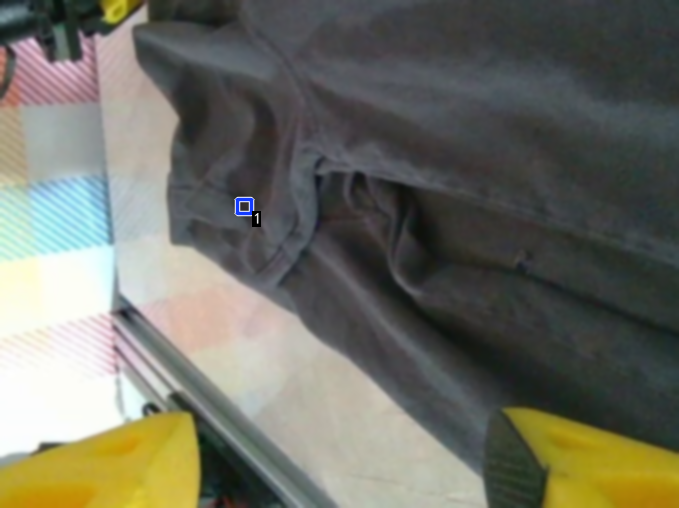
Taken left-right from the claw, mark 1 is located 0.054 m left.
